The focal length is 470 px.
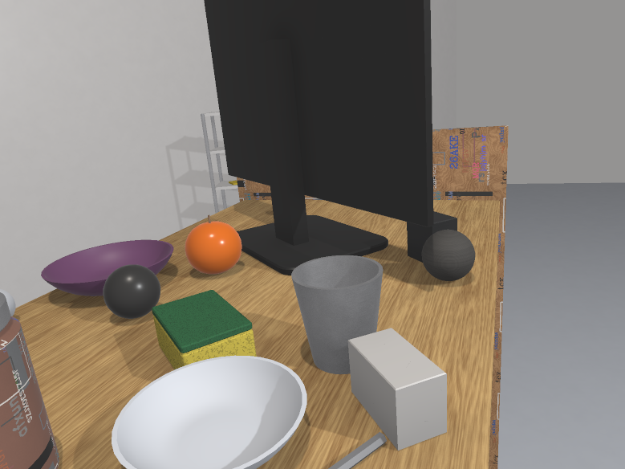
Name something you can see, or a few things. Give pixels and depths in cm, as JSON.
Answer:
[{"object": "bowl", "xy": [104, 265], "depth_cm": 64.0}, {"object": "monitor", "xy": [325, 112], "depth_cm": 56.0}, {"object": "ball", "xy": [448, 255], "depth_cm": 48.6}]

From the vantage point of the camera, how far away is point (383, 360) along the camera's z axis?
0.987ft

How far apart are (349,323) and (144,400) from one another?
0.496ft

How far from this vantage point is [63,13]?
2390mm

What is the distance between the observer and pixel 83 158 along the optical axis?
8.402ft

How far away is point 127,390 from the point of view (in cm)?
37.0

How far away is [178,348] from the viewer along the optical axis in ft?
1.163

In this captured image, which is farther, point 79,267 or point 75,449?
point 79,267

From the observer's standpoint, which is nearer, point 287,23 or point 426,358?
point 426,358

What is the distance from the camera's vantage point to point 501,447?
1311 millimetres

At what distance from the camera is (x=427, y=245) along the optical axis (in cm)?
50.6

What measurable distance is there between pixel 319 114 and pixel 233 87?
0.268 meters

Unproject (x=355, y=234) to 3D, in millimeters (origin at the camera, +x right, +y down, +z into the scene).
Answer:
(64, -1, 682)

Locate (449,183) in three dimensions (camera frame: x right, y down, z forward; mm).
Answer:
(253, -94, 859)

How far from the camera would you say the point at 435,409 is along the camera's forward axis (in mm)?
286

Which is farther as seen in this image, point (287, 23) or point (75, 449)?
point (287, 23)

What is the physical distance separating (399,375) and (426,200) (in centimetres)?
21.0

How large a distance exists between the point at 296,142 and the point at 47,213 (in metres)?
2.322
